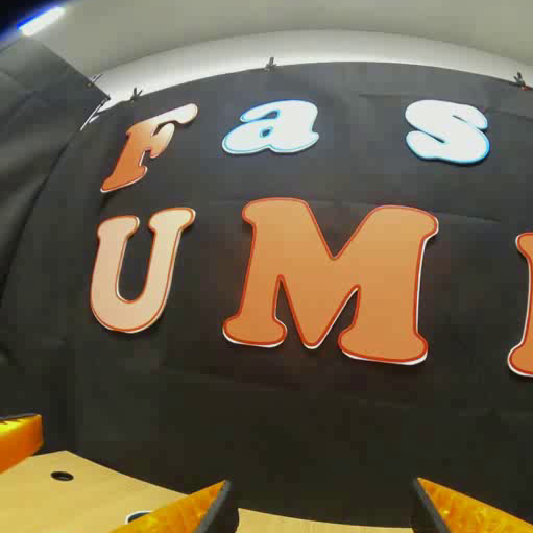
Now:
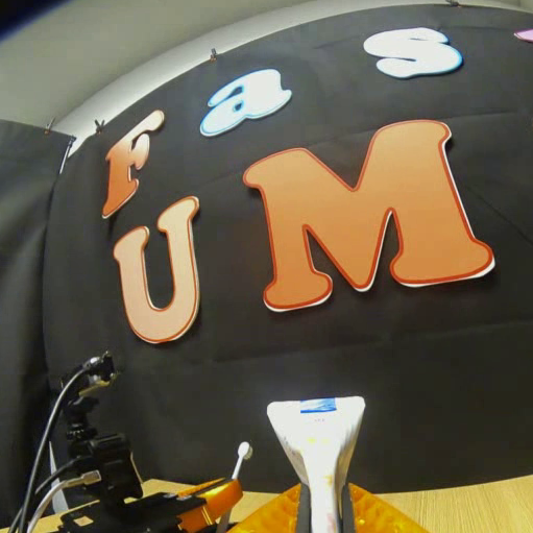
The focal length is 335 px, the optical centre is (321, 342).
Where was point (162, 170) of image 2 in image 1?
[173, 168]
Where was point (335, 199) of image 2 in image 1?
[314, 261]
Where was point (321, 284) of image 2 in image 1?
[277, 331]
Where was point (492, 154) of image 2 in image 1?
[465, 260]
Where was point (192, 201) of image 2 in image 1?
[189, 213]
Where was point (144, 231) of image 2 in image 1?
[135, 221]
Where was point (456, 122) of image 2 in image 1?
[448, 220]
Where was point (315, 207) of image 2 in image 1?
[295, 262]
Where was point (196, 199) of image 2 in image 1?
[193, 213]
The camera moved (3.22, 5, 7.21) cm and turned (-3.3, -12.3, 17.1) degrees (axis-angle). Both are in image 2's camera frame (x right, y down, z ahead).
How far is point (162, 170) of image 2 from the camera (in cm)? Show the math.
In image 1: (173, 168)
Lens distortion: too large to triangulate
Depth by eye ≈ 61.6 cm
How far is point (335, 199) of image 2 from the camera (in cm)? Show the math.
In image 1: (314, 261)
Lens distortion: too large to triangulate
Depth by eye ≈ 46.9 cm
